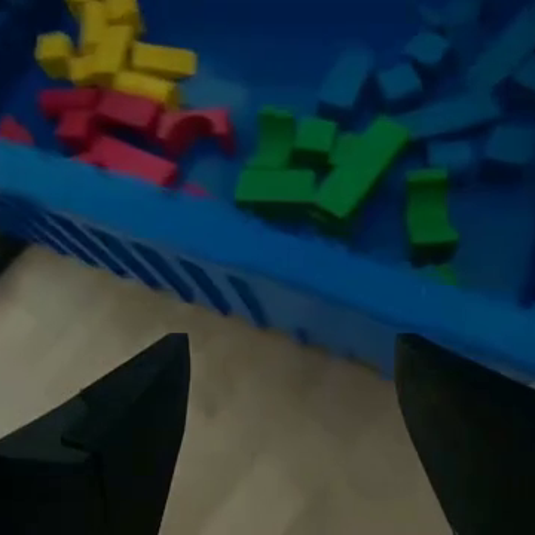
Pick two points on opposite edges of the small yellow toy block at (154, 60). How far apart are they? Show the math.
Physical size ≈ 6.5 cm
Endpoints: (131, 57), (197, 66)
Size in the image = √((197 − 131)² + (66 − 57)²) = 67 px
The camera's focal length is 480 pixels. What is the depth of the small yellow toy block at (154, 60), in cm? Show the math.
Depth = focal length × physical size / size in the image = 480 × 6.5 / 67 = 46.6 cm
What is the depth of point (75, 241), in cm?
33.7
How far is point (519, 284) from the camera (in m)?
0.333
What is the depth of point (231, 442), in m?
0.340
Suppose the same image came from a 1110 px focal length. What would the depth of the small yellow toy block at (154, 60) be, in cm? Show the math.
Depth = focal length × physical size / size in the image = 1110 × 6.5 / 67 = 107.7 cm
